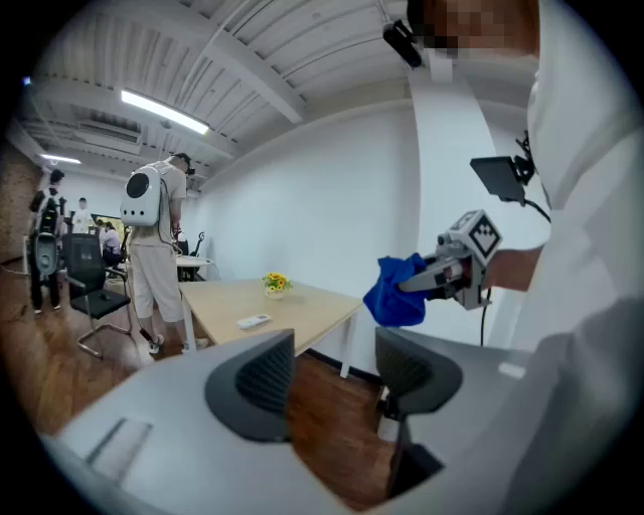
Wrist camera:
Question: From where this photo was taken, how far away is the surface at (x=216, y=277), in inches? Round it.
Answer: around 96 in

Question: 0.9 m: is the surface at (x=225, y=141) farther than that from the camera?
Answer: yes

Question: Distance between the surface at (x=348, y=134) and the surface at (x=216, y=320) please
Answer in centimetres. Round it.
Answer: around 176 cm

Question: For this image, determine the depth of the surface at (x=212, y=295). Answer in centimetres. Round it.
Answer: around 77 cm

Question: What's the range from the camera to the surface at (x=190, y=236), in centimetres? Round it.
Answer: around 354 cm

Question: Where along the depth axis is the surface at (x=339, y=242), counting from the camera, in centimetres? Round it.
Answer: around 124 cm

